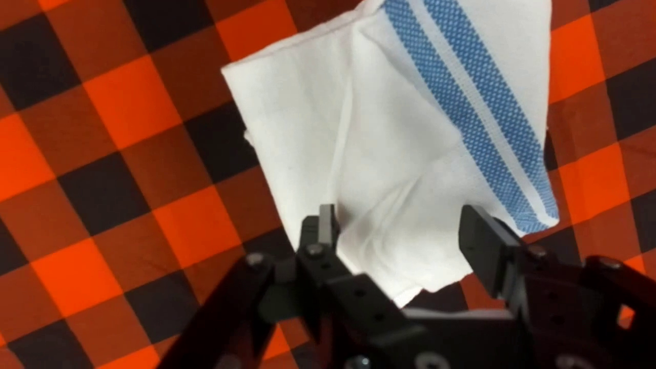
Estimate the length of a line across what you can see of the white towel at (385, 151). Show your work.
Physical size: about 13.6 cm
Edges: (274, 197), (547, 86)
Size in pixels = sqrt((547 - 274)^2 + (197 - 86)^2) = 295 px
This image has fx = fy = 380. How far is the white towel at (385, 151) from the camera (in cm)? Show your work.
Distance from the camera = focal length * physical size / size in pixels = 380 * 13.6 / 295 = 17.5 cm
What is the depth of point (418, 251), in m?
0.179
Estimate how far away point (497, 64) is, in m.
0.152
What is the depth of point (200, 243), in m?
0.237
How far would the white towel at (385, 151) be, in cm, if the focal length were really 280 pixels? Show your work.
Distance from the camera = focal length * physical size / size in pixels = 280 * 13.6 / 295 = 12.9 cm
